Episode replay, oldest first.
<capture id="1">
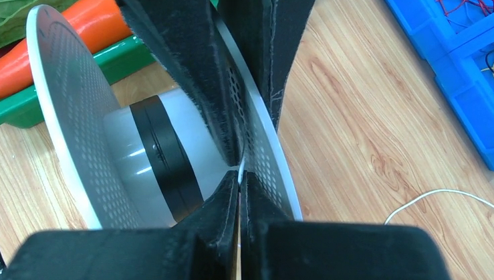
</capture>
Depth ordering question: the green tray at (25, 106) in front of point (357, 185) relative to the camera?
yes

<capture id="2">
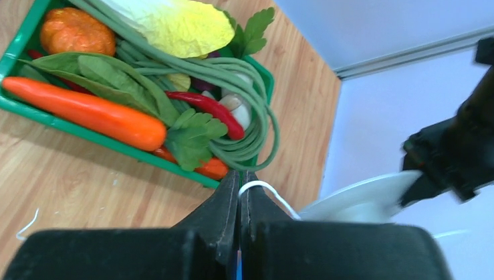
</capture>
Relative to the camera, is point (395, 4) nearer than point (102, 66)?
no

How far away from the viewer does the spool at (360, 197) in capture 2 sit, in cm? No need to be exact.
29 cm

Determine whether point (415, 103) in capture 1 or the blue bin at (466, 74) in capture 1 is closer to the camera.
the blue bin at (466, 74) in capture 1

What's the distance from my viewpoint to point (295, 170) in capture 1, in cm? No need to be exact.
30 cm

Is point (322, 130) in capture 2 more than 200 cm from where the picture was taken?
no

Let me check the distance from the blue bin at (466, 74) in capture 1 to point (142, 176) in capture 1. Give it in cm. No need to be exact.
33 cm

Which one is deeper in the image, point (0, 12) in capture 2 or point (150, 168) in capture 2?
point (150, 168) in capture 2

